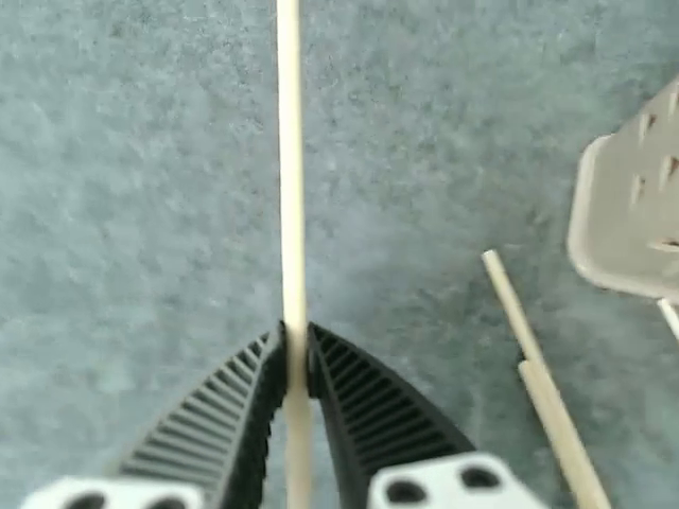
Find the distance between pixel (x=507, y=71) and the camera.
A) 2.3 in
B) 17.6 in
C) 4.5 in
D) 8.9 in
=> D
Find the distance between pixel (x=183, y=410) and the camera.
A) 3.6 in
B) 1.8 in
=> A
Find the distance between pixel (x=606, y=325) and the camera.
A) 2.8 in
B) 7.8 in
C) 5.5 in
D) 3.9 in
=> B
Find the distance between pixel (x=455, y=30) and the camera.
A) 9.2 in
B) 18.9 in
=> A
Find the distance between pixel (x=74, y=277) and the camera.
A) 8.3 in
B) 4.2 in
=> A
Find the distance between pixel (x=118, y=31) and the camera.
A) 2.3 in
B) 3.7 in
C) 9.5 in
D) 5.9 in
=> C
